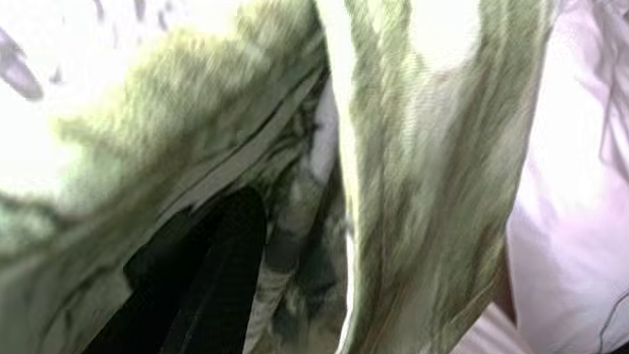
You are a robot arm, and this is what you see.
Input: Please tell me the depth of the point at (597, 164) as seen from the camera.
1: 0.35 metres 2: 0.67 metres 3: 1.30 metres 4: 0.18 metres
Output: 3
Input: Please tell me the depth of the point at (596, 322) as seen from the camera.
1: 0.72 metres 2: 1.35 metres 3: 0.21 metres 4: 0.39 metres
Output: 2
Input: Please tell me the depth of the point at (557, 85) as seen from the camera.
1: 2.39 metres 2: 1.36 metres 3: 0.78 metres
Output: 2
Input: Please tell me the depth of the point at (125, 9) as seen from the camera.
1: 0.65 metres 2: 0.92 metres
Output: 2
Input: Please tell me the depth of the point at (570, 183) as seen from the camera.
1: 0.93 metres 2: 1.33 metres
Output: 2
Input: Please tell me the depth of the point at (597, 165) as seen from the camera.
1: 2.36 metres 2: 4.29 metres 3: 1.30 metres
Output: 3
Input: What depth does the camera see the point at (497, 345) at?
1: 0.60 metres 2: 0.88 metres
Output: 2
